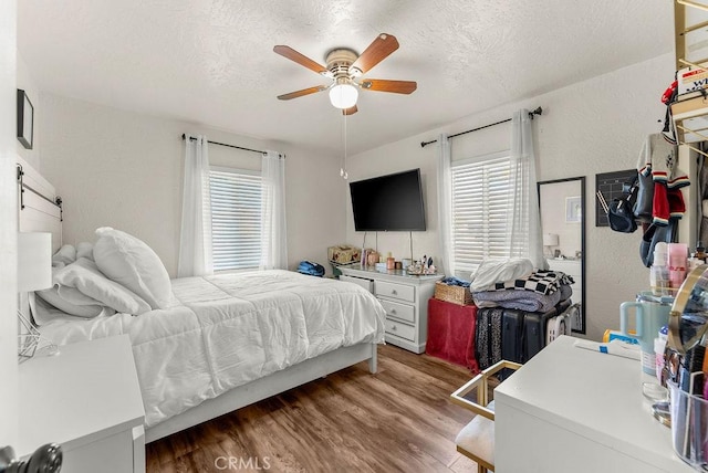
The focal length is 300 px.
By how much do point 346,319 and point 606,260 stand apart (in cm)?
210

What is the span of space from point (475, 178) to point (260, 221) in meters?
2.62

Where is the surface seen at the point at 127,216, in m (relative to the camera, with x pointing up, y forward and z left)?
(0.21, 3.04, 2.27)

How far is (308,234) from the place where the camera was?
4.40m

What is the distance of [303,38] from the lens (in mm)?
1917

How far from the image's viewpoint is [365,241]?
4.50 m

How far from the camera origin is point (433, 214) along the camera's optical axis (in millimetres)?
3598

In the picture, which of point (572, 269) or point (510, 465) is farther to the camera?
point (572, 269)

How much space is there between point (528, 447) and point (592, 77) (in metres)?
2.81

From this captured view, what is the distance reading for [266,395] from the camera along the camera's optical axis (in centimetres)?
213

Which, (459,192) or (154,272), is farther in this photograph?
(459,192)

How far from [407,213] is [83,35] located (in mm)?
3120

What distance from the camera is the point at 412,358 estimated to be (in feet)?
9.89

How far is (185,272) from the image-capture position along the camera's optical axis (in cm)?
331

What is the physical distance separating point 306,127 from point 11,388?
333 centimetres

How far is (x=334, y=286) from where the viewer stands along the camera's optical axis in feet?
8.48

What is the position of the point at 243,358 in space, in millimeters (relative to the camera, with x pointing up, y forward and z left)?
(-786, 1945, 707)

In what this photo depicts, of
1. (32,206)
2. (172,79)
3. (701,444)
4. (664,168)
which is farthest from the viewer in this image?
(172,79)

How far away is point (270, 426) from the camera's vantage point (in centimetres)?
198

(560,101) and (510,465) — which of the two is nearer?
(510,465)

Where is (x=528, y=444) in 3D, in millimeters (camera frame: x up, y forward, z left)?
(-539, 782, -450)

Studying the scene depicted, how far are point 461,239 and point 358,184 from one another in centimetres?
163

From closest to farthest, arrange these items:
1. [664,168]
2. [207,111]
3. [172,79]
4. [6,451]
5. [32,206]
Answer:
[6,451] < [664,168] < [32,206] < [172,79] < [207,111]
